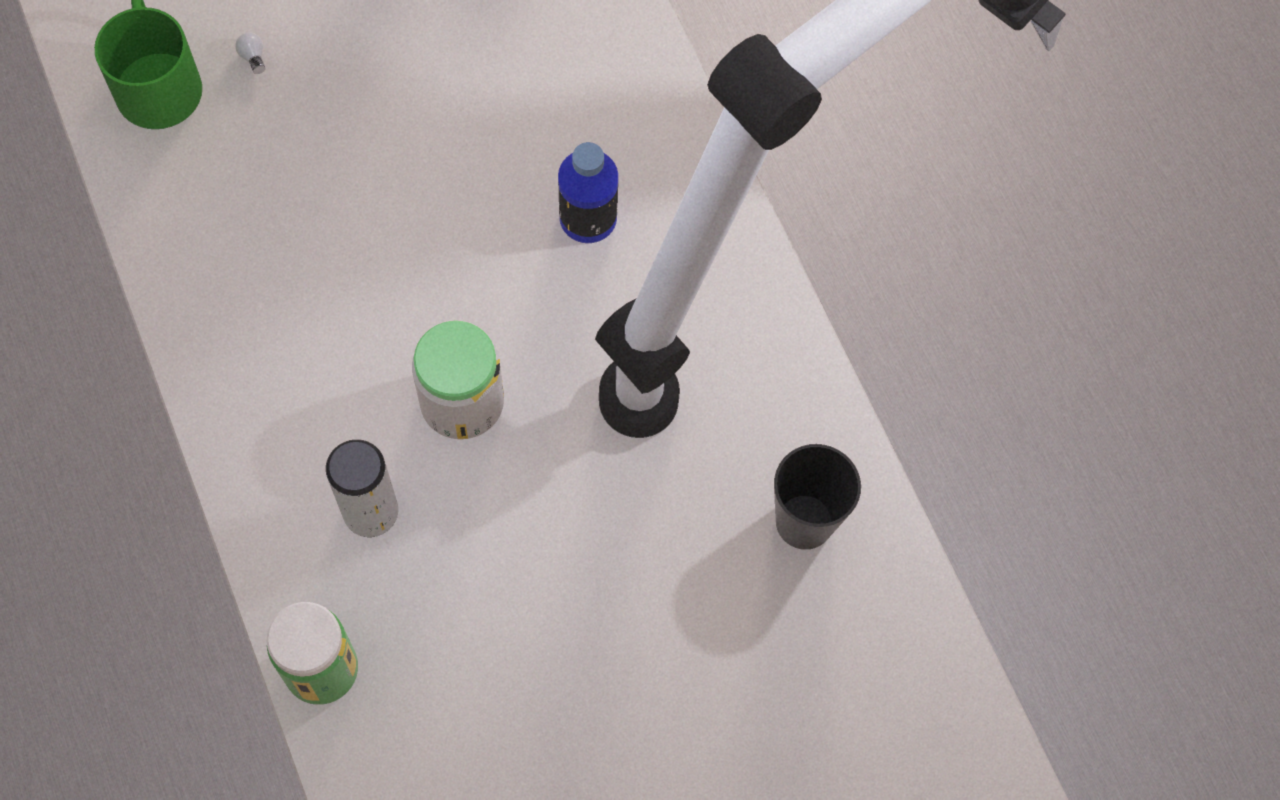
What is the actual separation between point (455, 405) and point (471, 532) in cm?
13.3

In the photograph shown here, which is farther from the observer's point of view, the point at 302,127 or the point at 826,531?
the point at 302,127

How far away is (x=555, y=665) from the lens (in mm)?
1769

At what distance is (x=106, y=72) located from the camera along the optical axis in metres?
1.882

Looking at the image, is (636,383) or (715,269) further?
(715,269)

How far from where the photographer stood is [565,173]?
183.9 centimetres

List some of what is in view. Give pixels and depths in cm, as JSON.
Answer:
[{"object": "can", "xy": [362, 487], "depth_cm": 168.5}, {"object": "jar", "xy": [458, 380], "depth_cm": 174.5}]

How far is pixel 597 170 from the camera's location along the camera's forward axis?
1.816 metres

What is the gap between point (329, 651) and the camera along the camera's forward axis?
164.3cm

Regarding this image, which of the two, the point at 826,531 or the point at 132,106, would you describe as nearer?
the point at 826,531

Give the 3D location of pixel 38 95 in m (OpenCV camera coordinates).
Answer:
(-0.946, -0.479, 3.000)

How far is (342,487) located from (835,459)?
0.446m

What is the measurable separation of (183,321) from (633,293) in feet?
1.461

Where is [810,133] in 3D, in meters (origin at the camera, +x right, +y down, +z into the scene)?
(0.269, -0.420, 3.011)

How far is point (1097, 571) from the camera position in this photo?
9.069 feet

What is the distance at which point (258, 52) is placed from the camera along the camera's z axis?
1.971 meters

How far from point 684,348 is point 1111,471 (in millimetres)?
1298

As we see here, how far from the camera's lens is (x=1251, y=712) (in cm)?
269.6
